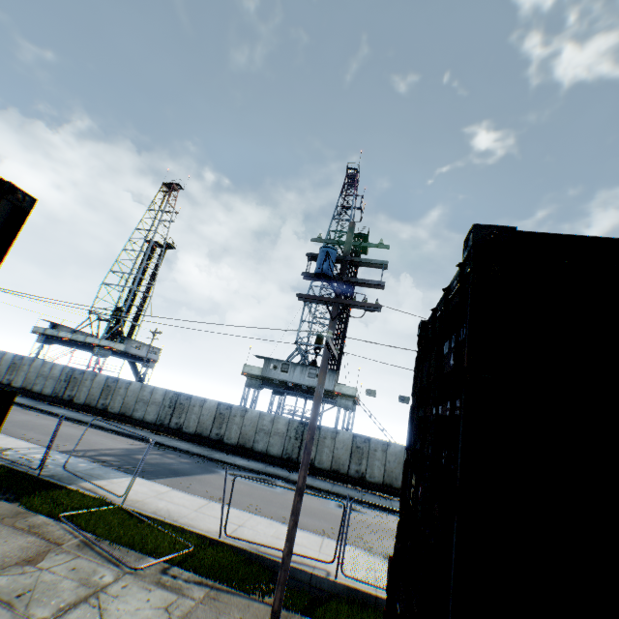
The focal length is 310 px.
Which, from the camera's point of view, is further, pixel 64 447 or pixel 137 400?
pixel 137 400

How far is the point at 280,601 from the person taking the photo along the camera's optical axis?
6473mm

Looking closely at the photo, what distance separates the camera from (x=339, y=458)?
72.9ft

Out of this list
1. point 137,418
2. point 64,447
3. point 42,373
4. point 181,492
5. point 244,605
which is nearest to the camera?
point 244,605

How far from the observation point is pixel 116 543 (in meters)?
8.56

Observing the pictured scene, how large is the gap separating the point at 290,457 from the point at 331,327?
1805 centimetres

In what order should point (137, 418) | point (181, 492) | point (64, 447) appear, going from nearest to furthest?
point (181, 492) → point (64, 447) → point (137, 418)

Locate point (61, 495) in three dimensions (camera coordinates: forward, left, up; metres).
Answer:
(10.31, 8.27, -6.20)

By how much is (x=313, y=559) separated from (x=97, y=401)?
2533 cm

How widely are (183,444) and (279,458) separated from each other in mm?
7162

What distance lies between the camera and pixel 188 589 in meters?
7.12

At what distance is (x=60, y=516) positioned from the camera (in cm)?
884

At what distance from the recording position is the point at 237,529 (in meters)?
10.8

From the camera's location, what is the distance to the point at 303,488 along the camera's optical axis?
7.11 m

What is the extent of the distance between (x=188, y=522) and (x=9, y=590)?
16.8ft

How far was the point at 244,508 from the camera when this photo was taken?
13.5m

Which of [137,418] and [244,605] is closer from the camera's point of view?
[244,605]

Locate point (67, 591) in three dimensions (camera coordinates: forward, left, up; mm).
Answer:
(6258, 4899, -5700)

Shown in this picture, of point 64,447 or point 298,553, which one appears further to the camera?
point 64,447

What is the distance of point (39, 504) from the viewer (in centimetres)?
934

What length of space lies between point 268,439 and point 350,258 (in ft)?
62.6

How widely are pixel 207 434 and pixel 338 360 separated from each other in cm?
1504

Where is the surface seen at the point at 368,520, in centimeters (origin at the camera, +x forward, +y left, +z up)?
(1557, -299, -1063)
